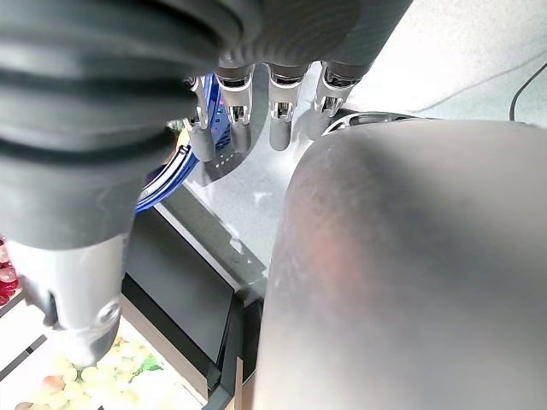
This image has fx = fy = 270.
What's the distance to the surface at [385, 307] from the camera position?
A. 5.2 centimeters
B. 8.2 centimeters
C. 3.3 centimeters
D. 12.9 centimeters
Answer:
B
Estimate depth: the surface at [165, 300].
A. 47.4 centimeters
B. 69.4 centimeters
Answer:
A
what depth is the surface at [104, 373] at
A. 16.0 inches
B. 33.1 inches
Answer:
A
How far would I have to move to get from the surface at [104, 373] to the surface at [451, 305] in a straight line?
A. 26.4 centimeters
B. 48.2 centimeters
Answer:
B
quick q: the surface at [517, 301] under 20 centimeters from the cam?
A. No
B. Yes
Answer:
B
